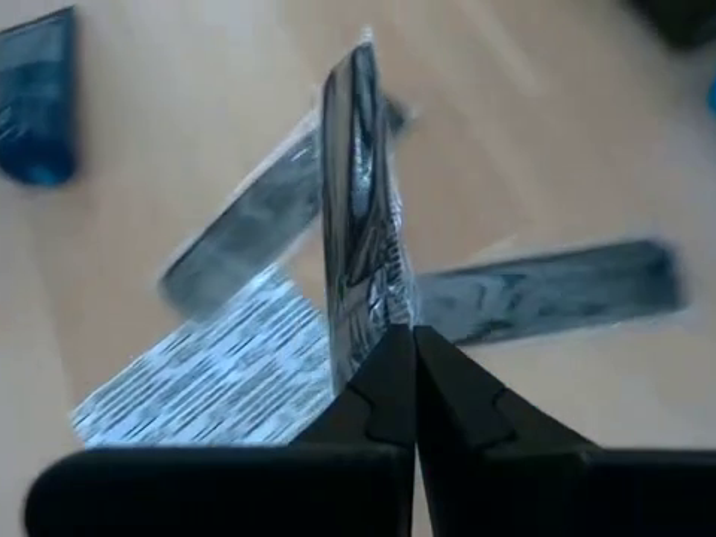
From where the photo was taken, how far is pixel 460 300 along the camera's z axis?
18.4 centimetres

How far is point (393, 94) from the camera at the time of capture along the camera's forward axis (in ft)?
0.724

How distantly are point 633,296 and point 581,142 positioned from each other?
0.071 meters

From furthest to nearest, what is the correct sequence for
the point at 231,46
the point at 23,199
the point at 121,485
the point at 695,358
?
the point at 231,46
the point at 23,199
the point at 695,358
the point at 121,485

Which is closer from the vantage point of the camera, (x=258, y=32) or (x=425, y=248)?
(x=425, y=248)

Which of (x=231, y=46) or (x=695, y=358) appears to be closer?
(x=695, y=358)

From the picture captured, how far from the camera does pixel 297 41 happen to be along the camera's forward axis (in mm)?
235

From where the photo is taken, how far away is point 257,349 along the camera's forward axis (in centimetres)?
18.1

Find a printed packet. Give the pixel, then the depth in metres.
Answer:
(200, 384), 0.178 metres

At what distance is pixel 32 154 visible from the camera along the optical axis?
19.5cm

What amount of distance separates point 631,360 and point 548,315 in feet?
0.109

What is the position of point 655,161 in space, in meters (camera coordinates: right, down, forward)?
(0.127, -0.046, 0.203)

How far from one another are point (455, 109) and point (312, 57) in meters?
0.073

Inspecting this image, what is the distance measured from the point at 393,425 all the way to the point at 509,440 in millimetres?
15

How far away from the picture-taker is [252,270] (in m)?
0.192

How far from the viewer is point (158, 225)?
0.202m

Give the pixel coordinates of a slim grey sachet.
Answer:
(360,178)

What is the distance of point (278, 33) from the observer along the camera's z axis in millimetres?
237

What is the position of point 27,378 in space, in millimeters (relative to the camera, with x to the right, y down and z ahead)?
(-123, 41, 182)
